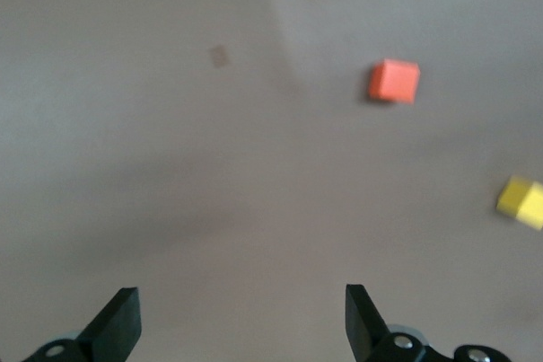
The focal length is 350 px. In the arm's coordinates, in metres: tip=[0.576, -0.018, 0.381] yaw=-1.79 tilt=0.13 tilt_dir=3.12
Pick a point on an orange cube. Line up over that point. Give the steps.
Orange cube: pixel (394, 81)
Where the gripper would land: (253, 146)
Gap right in the image ≈ 0.200 m
Gap up in the image ≈ 0.095 m
Image right, in the arm's axes = (cos(yaw), sin(yaw)) = (cos(-1.79), sin(-1.79)) = (-0.217, -0.976)
Image up, in the arm's axes = (-sin(yaw), cos(yaw)) = (0.976, -0.217)
Move = gap right * image right + gap up * image up = 0.200 * (-0.217, -0.976) + 0.095 * (0.976, -0.217) = (0.049, -0.216) m
Target = tip + move = (0.576, -0.018) + (0.049, -0.216) = (0.625, -0.234) m
Distance to move = sqrt(0.049^2 + (-0.216)^2) = 0.221 m
Lined up to begin with (within 0.02 m)? 0.221 >= 0.02, so no
